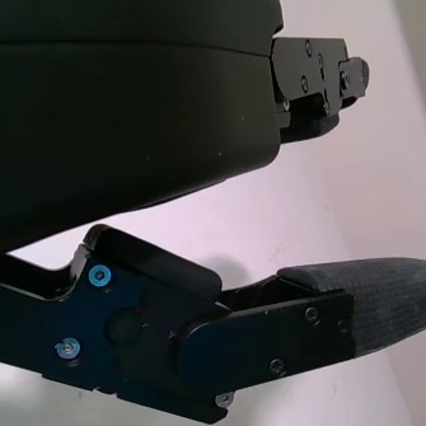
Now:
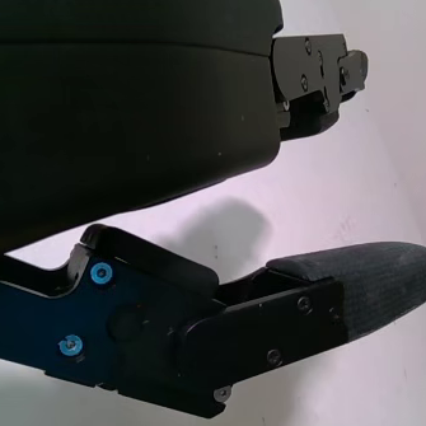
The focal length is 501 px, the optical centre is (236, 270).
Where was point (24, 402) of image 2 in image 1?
out of view
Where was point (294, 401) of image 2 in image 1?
[232, 419]
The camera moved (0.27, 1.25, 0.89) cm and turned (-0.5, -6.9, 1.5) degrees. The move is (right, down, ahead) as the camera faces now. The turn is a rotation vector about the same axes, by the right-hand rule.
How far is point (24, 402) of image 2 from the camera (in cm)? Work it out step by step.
Same point in image 1: out of view, so can't triangulate
Depth by eye ~ 20.1 cm
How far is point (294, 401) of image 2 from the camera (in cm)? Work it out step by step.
Same point in image 1: (232, 419)
Lens distortion: small
Corrected for the turn = (232, 419) rotated by (0.5, 6.9, -1.5) degrees = (296, 415)
Shift in y = 415 - 401 = 14 px
Pixels from centre = 415 - 270 = 145 px
Depth = (focal length * move down - pixels from centre * move ahead) / shift = (501 * 1.25 - 145 * 0.89) / 14 = (626.25 - 129.05) / 14 = 497.2 / 14 = 35.5 cm
